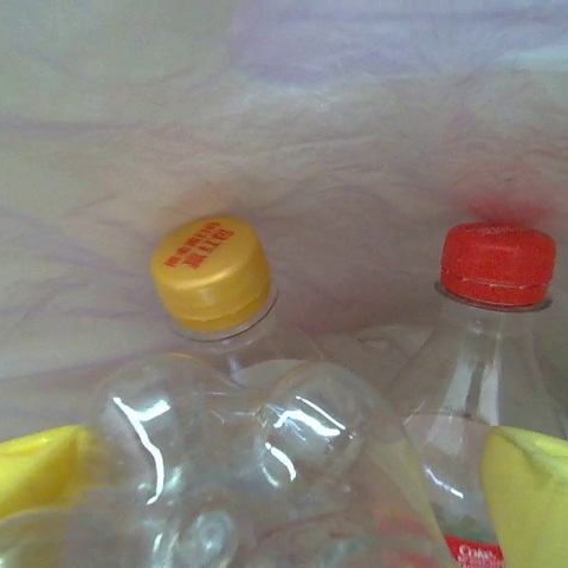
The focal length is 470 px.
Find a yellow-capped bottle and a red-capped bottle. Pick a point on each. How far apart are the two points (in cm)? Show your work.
Yellow-capped bottle: pixel (212, 275), depth ≈ 11.3 cm
Red-capped bottle: pixel (496, 266), depth ≈ 12.8 cm
Offset across the image ≈ 7.6 cm
Depth offset = 12.8 - 11.3 = 1.5 cm
Straight-line distance = √(offset across the image² + depth offset²) = √(7.6² + 1.5²) = 7.7 cm
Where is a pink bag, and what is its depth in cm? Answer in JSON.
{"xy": [381, 120], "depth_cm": 11.0}
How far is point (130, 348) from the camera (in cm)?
15.8
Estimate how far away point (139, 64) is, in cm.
9.0
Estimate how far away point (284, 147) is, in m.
0.12
